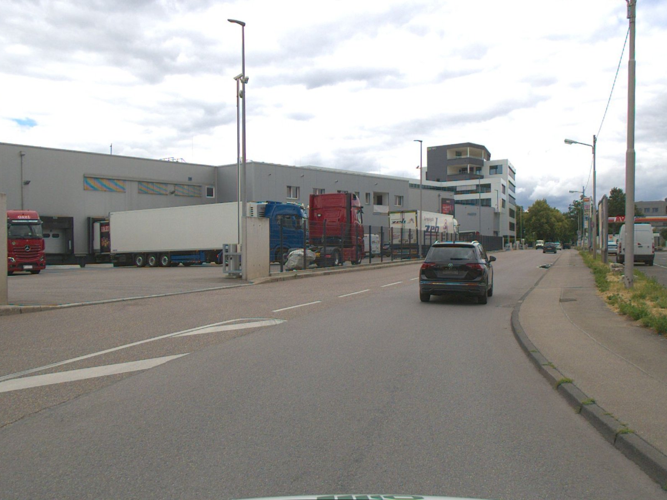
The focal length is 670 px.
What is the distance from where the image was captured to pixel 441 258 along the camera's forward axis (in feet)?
56.9

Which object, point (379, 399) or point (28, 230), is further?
point (28, 230)

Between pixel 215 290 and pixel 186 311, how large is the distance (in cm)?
597

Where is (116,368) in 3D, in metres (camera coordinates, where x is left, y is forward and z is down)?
(2.61, 8.14, 1.37)

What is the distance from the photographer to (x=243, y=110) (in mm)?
25310

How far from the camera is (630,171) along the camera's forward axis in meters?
18.3

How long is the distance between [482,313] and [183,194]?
59562mm

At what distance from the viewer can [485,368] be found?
8293 millimetres

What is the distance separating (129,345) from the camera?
9.79 metres

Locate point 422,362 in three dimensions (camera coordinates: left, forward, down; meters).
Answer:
(-1.16, 8.73, 1.39)

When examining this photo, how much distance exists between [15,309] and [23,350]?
4192mm

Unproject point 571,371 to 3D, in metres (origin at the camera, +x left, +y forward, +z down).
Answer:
(-2.73, 7.71, 1.33)

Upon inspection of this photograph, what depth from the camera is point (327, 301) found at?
17951mm

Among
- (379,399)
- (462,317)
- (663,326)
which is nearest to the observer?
(379,399)

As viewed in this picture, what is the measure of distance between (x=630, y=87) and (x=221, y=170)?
2344 inches

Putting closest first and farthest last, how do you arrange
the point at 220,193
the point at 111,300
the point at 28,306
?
the point at 28,306 → the point at 111,300 → the point at 220,193

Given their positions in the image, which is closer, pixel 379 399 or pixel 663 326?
pixel 379 399

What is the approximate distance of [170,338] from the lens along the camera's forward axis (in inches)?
418

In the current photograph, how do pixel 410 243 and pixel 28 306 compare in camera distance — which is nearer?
pixel 28 306

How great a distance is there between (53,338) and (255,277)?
14.6m

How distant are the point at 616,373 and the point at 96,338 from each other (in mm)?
7338

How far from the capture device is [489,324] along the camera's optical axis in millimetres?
12895

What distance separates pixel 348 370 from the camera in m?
8.10
